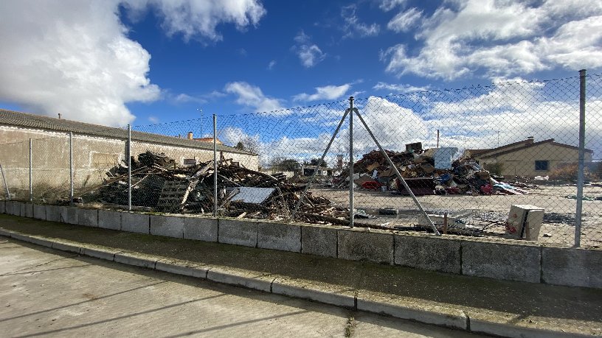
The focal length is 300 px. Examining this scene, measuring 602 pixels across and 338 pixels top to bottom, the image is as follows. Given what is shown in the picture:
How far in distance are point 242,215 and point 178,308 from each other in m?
4.12

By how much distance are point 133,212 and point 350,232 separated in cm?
561

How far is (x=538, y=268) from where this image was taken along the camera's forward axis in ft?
12.6

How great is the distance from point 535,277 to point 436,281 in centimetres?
124

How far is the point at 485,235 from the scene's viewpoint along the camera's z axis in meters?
6.36

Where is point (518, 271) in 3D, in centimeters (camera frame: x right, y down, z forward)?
(288, 136, 394)

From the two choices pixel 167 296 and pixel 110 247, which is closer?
pixel 167 296

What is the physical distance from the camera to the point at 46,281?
4629 millimetres

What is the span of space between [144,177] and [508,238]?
11.1 m

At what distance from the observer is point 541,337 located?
2.91m

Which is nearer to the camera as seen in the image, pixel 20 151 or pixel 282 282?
pixel 282 282

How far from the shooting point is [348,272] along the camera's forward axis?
445cm

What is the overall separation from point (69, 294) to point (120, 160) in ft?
63.7

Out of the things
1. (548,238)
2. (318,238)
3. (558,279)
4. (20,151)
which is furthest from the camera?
(20,151)

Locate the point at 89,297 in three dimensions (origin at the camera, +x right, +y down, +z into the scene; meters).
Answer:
(-2.85, 1.74, 4.01)

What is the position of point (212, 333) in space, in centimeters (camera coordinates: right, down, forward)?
(-92, 171, 307)

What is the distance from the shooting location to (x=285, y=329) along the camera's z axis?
3.17m

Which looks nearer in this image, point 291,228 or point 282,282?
point 282,282

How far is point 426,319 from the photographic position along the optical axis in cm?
328

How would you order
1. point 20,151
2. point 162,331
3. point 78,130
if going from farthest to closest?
point 78,130 > point 20,151 > point 162,331

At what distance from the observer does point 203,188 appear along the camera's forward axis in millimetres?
9898

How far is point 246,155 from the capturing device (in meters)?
34.4

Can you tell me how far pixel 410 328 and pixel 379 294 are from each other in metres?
0.60
